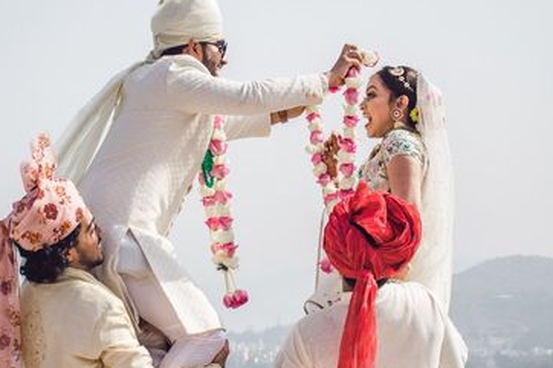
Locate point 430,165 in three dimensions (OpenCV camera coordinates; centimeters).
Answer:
(45, -5, 388)

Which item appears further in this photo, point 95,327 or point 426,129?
point 426,129

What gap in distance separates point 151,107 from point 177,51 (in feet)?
0.69

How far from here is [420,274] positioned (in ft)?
12.5

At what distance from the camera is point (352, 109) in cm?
409

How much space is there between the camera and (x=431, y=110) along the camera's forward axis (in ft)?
13.0

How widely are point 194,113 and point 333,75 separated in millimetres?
454

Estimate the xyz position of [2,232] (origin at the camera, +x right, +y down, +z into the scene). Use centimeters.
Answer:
(-72, 13, 345)

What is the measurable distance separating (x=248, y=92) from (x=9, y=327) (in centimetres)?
94

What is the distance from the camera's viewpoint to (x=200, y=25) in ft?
12.5

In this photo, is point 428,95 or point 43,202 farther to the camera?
point 428,95

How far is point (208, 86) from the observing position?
3685 mm

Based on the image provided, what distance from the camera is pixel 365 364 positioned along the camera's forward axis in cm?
314

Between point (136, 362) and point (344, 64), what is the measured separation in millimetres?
1160

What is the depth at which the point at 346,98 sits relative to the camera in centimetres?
407

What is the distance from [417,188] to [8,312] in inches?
48.3

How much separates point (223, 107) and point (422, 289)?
790 mm

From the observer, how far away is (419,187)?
3.84 m

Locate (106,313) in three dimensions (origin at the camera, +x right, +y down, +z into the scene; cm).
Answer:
(-43, 33, 333)

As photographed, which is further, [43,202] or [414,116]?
[414,116]

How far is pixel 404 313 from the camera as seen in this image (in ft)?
10.7
